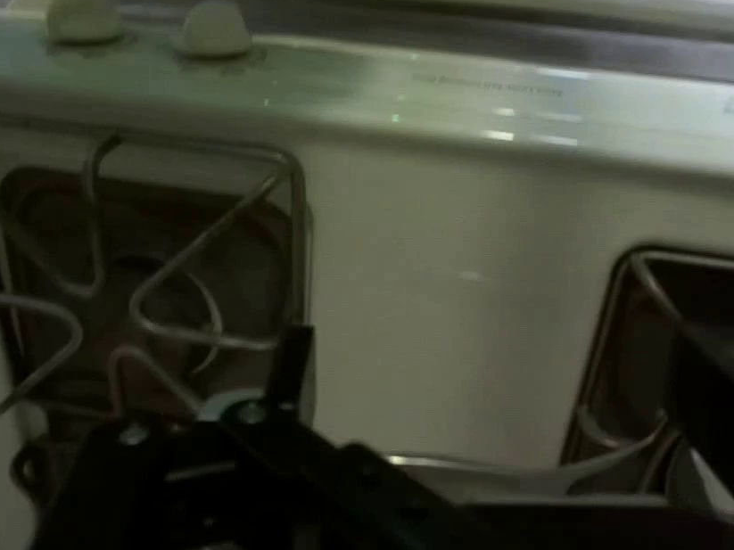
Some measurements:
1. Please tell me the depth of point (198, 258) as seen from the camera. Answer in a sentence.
The camera sees point (198, 258) at a depth of 40.9 cm.
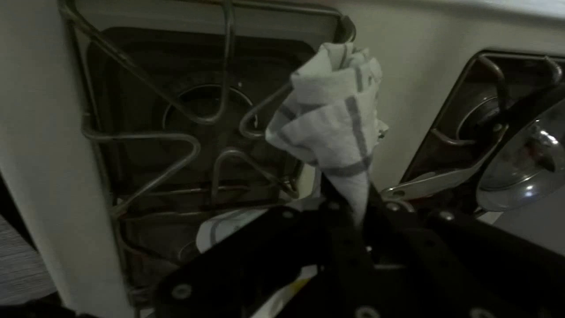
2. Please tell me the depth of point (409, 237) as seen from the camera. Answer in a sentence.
The camera sees point (409, 237) at a depth of 9.9 cm.
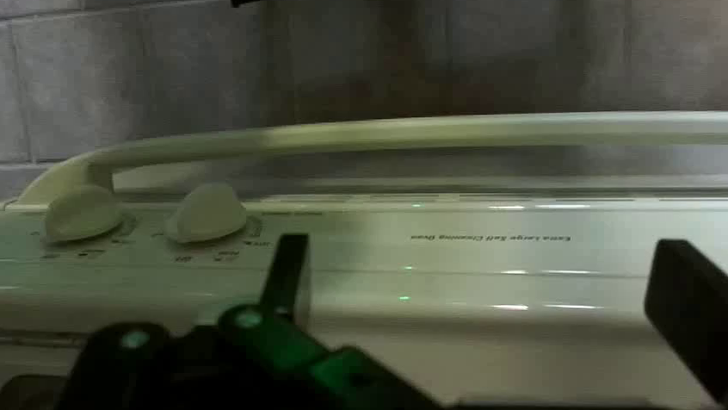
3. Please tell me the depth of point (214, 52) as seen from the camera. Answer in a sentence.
The camera sees point (214, 52) at a depth of 119.5 cm.
